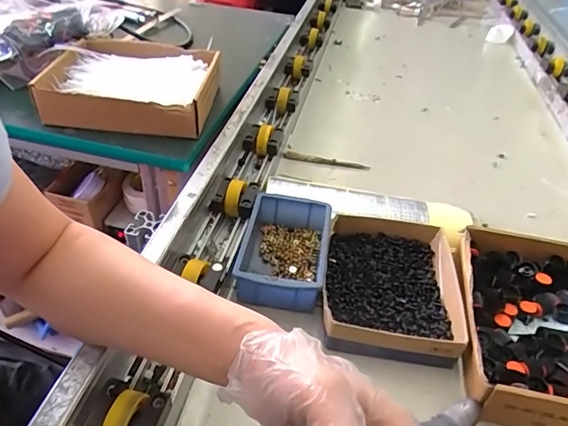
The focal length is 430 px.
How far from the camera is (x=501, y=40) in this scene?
1300mm

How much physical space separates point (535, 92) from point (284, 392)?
1139 millimetres

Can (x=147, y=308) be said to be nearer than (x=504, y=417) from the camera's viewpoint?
Yes

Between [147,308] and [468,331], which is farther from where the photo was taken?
[468,331]

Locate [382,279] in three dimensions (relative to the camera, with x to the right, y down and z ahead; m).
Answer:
(0.112, 0.076, 0.490)

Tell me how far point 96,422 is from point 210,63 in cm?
51.3

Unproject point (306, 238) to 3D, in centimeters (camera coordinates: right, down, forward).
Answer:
(2.8, 3.2, 54.4)

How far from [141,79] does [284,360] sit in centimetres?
52.8

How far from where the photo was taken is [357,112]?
1.00m

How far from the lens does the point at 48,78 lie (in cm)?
57.7

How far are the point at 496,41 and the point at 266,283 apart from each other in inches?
48.45

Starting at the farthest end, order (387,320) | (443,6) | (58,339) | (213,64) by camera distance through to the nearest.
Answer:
1. (443,6)
2. (58,339)
3. (213,64)
4. (387,320)

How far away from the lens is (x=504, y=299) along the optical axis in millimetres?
474

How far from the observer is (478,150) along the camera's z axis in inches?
40.58

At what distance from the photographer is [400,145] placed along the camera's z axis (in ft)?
3.43

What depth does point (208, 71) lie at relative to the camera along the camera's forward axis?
0.65m

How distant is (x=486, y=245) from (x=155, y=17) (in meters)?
0.78

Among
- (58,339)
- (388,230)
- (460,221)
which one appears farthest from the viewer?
(58,339)

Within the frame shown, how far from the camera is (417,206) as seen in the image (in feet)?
1.91

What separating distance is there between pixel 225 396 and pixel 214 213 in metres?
0.30

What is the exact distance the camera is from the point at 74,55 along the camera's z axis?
0.64m

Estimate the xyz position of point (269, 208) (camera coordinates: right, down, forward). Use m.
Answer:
(-0.019, -0.006, 0.555)

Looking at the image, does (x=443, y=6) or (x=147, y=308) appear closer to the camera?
(x=147, y=308)
